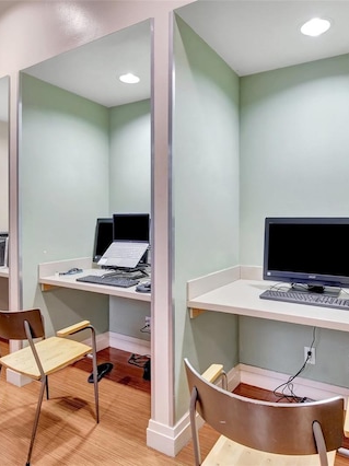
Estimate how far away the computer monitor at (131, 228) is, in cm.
274.0
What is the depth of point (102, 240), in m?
2.99
